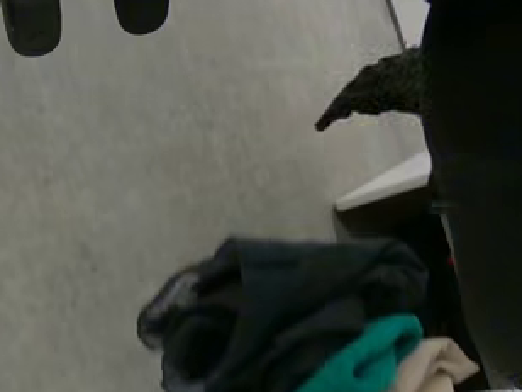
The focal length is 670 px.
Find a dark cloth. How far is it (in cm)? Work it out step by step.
Location: (249, 321)
Edge pixels: (233, 239), (319, 365)
Size in pixels = sqrt((319 - 233)**2 + (365 - 239)**2) = 153 px
Physical size ~ 13.1 cm
Depth = focal length * physical size / size in pixels = 670 * 13.1 / 153 = 57.4 cm
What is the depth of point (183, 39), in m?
1.325
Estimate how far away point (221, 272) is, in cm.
59.8
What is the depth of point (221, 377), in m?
0.579
